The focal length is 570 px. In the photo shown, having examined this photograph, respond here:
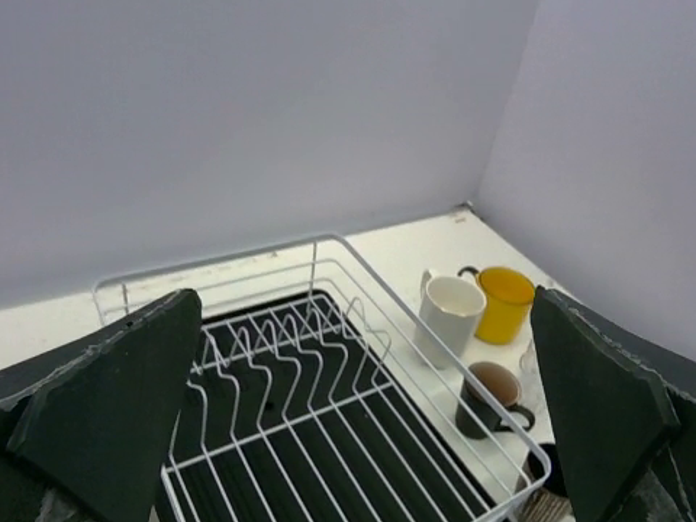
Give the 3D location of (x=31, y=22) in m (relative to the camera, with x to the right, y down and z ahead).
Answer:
(-0.333, -0.252, 0.605)

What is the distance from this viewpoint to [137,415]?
118 mm

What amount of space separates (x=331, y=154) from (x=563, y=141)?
43.4cm

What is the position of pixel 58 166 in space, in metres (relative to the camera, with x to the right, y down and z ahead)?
(-0.354, -0.118, 0.714)

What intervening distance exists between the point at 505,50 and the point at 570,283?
45.7 centimetres

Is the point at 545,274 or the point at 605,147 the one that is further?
the point at 545,274

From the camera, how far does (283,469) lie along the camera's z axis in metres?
0.576

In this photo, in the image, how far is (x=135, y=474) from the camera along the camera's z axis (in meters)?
0.119

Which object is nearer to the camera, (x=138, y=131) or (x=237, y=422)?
(x=237, y=422)

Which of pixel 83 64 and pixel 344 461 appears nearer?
pixel 344 461

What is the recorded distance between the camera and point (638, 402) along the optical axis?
8.7 cm

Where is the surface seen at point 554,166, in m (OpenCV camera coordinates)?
(0.391, -0.180, 1.036)

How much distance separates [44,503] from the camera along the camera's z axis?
0.091 meters

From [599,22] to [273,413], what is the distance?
801mm

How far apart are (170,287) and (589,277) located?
2.385 feet

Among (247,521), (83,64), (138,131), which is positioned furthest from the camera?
(138,131)

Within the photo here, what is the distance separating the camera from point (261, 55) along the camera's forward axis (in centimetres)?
76.2

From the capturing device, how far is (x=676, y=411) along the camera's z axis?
0.260ft

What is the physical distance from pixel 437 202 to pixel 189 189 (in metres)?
0.532

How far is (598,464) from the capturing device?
104mm

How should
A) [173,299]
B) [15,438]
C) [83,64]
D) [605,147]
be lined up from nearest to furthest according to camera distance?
[15,438] → [173,299] → [83,64] → [605,147]

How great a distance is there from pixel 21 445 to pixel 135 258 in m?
0.817

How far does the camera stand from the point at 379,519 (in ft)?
1.811
